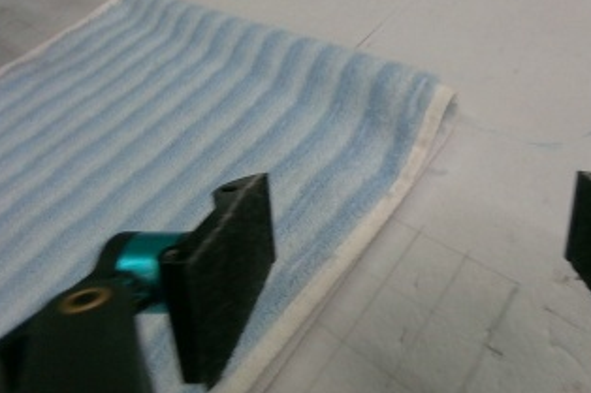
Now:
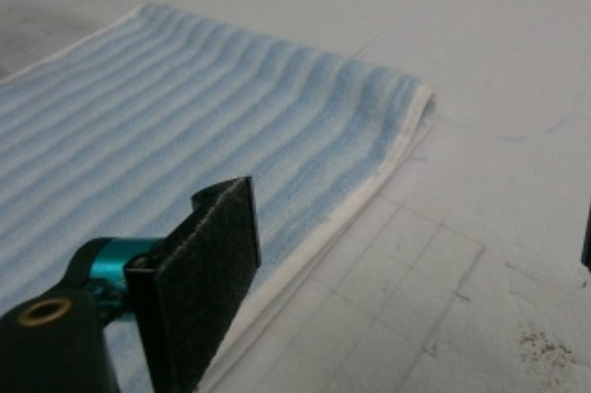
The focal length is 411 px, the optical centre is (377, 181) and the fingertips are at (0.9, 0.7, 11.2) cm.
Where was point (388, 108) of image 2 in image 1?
[401, 114]
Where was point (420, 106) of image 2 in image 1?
[439, 111]
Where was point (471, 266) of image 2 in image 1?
[503, 310]
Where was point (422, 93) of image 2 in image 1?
[441, 95]
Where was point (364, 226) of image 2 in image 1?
[376, 258]
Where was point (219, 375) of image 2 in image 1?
out of view
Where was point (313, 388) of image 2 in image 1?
out of view
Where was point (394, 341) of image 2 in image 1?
out of view
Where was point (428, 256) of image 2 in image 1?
[451, 297]
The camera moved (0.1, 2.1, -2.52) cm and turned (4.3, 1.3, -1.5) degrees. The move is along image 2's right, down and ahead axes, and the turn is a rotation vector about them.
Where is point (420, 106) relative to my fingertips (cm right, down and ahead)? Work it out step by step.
In image 1: (439, 111)
Lens distortion: small
With the camera's turn undone = (439, 111) rotated by (-4.3, -1.3, 1.5) degrees = (430, 144)
Shift in y = 144 − 106 = 38 px
Pixels from centre = 144 − 181 = -37 px
Depth = (focal length × move down − pixels from centre × move ahead) / shift = (411 × 2.1 − (-37) × (-2.52)) / 38 = (863.1 − 93.24) / 38 = 769.86 / 38 = 20.3 cm
Right of the camera = (x − centre x) × depth / focal length = (420 − 377) × 20.3 / 411 = 2.1 cm
Down from the camera = (y − centre y) × depth / focal length = (106 − 181) × 20.3 / 411 = -3.7 cm
From the fingertips = (right, down, depth) − fingertips = (2.1, -3.7, 20.3) − (0.9, 0.7, 11.2) = (1.2, -4.4, 9.1) cm
Between the fingers? no
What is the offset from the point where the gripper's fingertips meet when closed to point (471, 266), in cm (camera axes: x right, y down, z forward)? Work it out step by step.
In image 1: (503, 310)
Lens distortion: small
With the camera's turn undone = (503, 310) rotated by (-4.3, -1.3, 1.5) degrees = (492, 347)
Shift in y = 347 − 266 = 81 px
Pixels from centre = 347 − 181 = 166 px
Depth = (focal length × move down − pixels from centre × move ahead) / shift = (411 × 2.1 − 166 × (-2.52)) / 81 = (863.1 − (-418.32)) / 81 = 1281.42 / 81 = 15.8 cm
Right of the camera = (x − centre x) × depth / focal length = (471 − 377) × 15.8 / 411 = 3.6 cm
Down from the camera = (y − centre y) × depth / focal length = (266 − 181) × 15.8 / 411 = 3.3 cm
From the fingertips = (right, down, depth) − fingertips = (3.6, 3.3, 15.8) − (0.9, 0.7, 11.2) = (2.7, 2.6, 4.6) cm
Between the fingers? no
